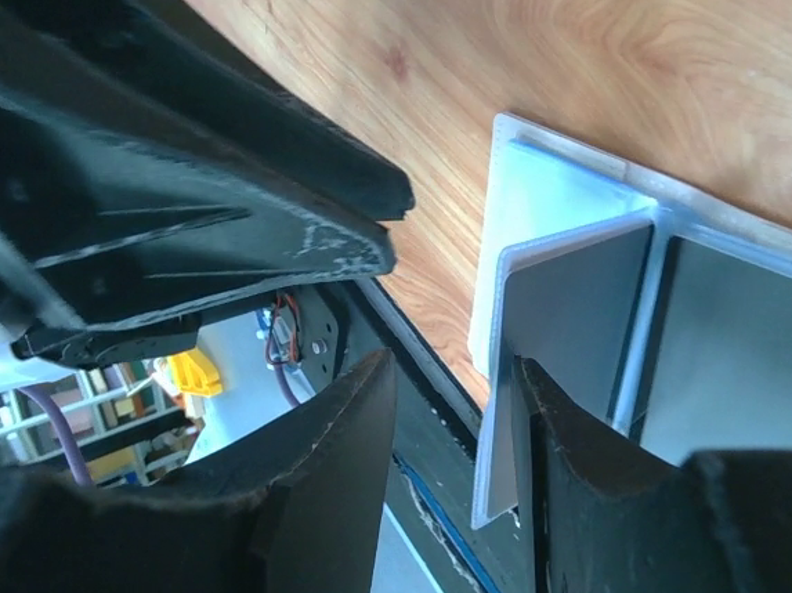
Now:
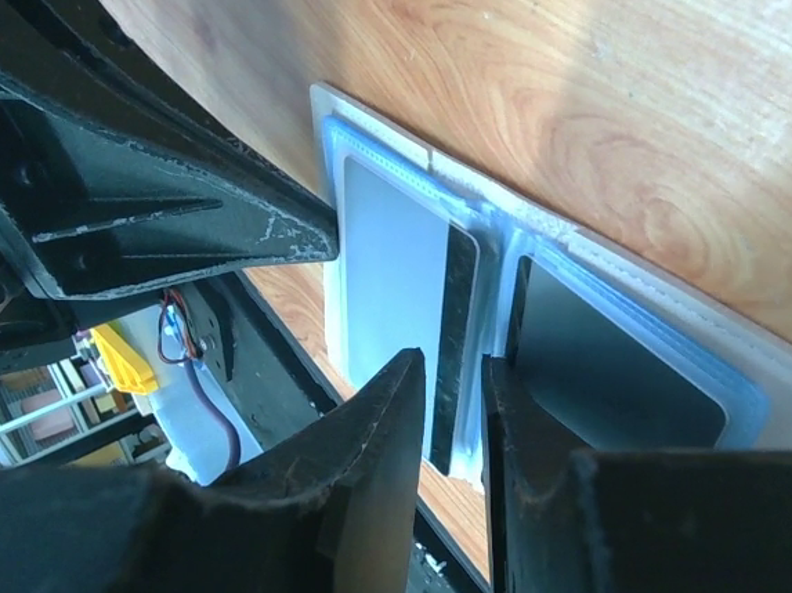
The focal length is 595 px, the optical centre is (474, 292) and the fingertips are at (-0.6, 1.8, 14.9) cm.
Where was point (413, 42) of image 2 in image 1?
[660, 89]
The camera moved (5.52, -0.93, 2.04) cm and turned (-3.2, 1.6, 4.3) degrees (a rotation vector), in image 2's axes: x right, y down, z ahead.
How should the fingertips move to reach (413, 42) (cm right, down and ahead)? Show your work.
Same point in image 1: (660, 89)
Lens distortion: small
Corrected for the turn = (660, 89) rotated by (3.2, -1.6, -4.3) degrees = (629, 40)
Shift in x = 629 - 413 = 216 px
Pixels from centre = 629 - 474 = 155 px
Depth = (focal length · move right - pixels from centre · move ahead) / shift = (595 · 5.52 - 155 · 2.04) / 216 = (3284.4 - 316.2) / 216 = 2968.2 / 216 = 13.7 cm
Right of the camera = (x - centre x) · depth / focal length = (413 - 474) · 13.7 / 595 = -1.4 cm
Down from the camera = (y - centre y) · depth / focal length = (42 - 292) · 13.7 / 595 = -5.8 cm
Offset = (right, down, depth) - fingertips = (-1.4, -5.8, 13.7) - (-0.6, 1.8, 14.9) = (-0.8, -7.6, -1.2) cm
Between the fingers? no
